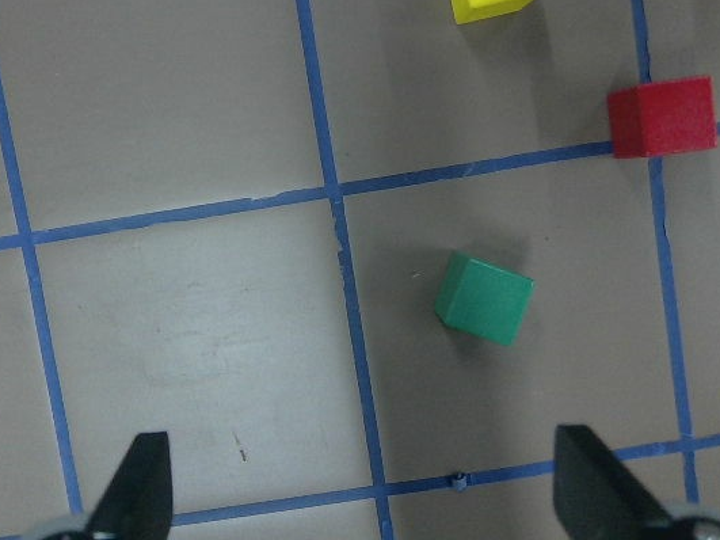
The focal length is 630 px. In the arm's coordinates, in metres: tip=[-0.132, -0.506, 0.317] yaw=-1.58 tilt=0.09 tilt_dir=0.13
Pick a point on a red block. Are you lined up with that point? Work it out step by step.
Red block: at (659, 118)
Going straight down, the gripper lands at: (334, 282)
Error right in the image ≈ 0.218 m
Error up in the image ≈ 0.113 m
Image right, in the arm's axes = (cos(yaw), sin(yaw)) = (cos(-1.58), sin(-1.58)) = (-0.009, -1.000)
Image up, in the arm's axes = (-sin(yaw), cos(yaw)) = (1.000, -0.009)
Move = error right * image right + error up * image up = 0.218 * (-0.009, -1.000) + 0.113 * (1.000, -0.009) = (0.111, -0.219) m
Target = tip + move = (-0.132, -0.506) + (0.111, -0.219) = (-0.021, -0.725) m
Distance to move = sqrt(0.111^2 + (-0.219)^2) = 0.246 m
Lined up (within 0.02 m)? 0.246 >= 0.02, so no
